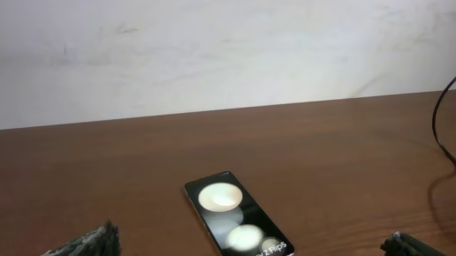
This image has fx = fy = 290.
Prompt: How far am I from the phone located at (255, 248), measured at the fingertips?
A. 13cm
B. 36cm
C. 22cm
Response: C.

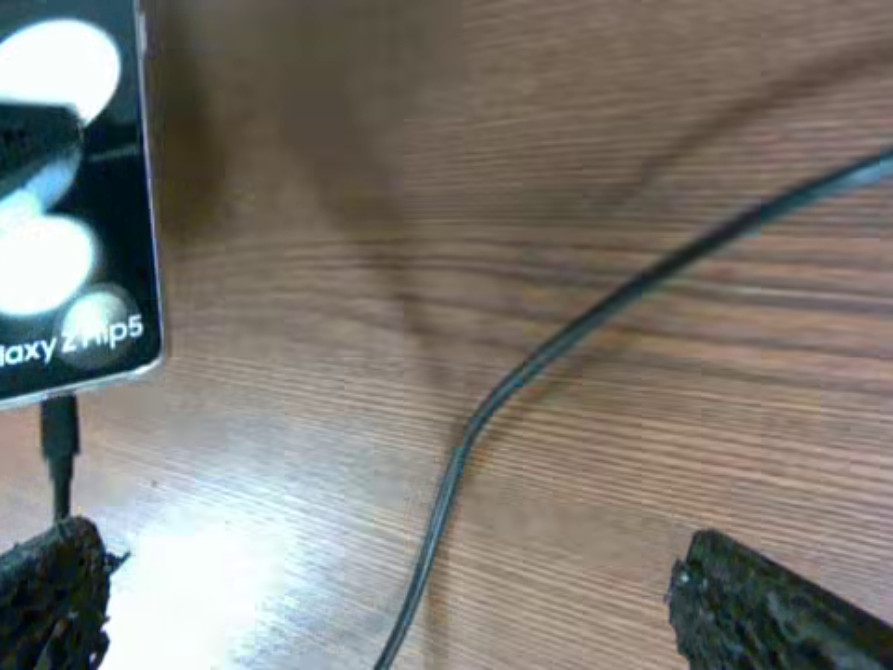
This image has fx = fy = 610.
Prompt: How far am I from the phone located at (51, 298), measured at the fingertips?
A. 28cm
B. 15cm
C. 91cm
D. 50cm
Response: B.

